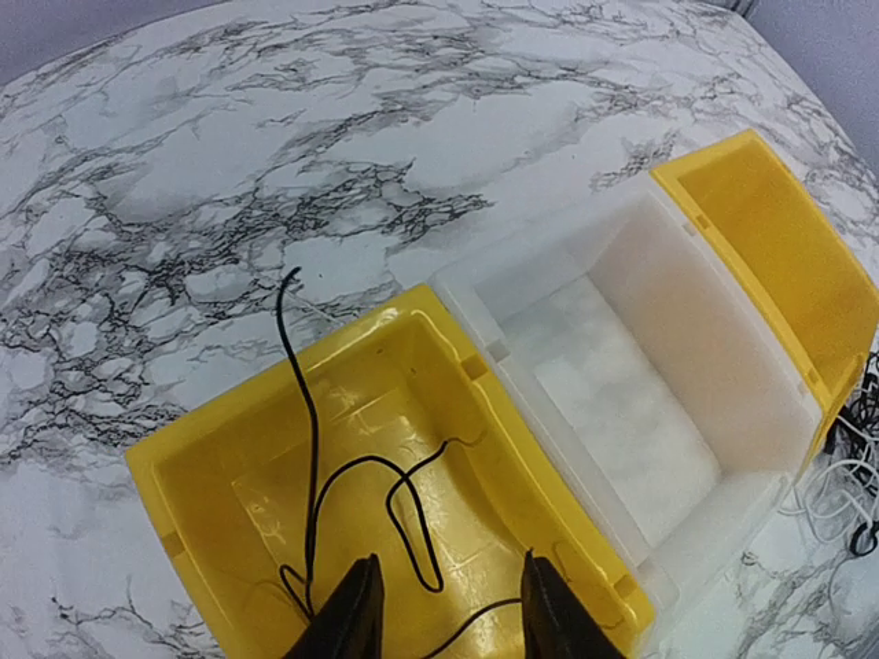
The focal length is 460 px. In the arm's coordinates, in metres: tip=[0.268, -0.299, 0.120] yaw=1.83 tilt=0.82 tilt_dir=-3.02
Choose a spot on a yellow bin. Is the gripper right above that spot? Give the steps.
Yellow bin: at (214, 511)
Where the gripper would land: (417, 547)
Gap right in the picture: about -0.080 m
Gap up in the picture: about 0.012 m
Picture right, in the arm's axes = (cos(yaw), sin(yaw)) = (cos(1.83), sin(1.83)) = (-0.256, 0.967)
Picture up, in the arm's axes = (-sin(yaw), cos(yaw)) = (-0.967, -0.256)
Move = gap right * picture right + gap up * picture up = -0.080 * (-0.256, 0.967) + 0.012 * (-0.967, -0.256) = (0.009, -0.080) m
Goal = tip + move = (0.268, -0.299) + (0.009, -0.080) = (0.277, -0.379) m
Distance to move = sqrt(0.009^2 + (-0.080)^2) = 0.081 m
Lined up (within 0.02 m)? 0.081 >= 0.02, so no
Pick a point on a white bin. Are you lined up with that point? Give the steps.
White bin: at (657, 390)
Where the gripper would land: (417, 547)
Gap right in the picture: about 0.131 m
Gap up in the picture: about 0.076 m
Picture right, in the arm's axes = (cos(yaw), sin(yaw)) = (cos(1.83), sin(1.83)) = (-0.256, 0.967)
Picture up, in the arm's axes = (-sin(yaw), cos(yaw)) = (-0.967, -0.256)
Move = gap right * picture right + gap up * picture up = 0.131 * (-0.256, 0.967) + 0.076 * (-0.967, -0.256) = (-0.107, 0.107) m
Goal = tip + move = (0.268, -0.299) + (-0.107, 0.107) = (0.161, -0.192) m
Distance to move = sqrt((-0.107)^2 + 0.107^2) = 0.151 m
Lined up (within 0.02 m)? 0.151 >= 0.02, so no
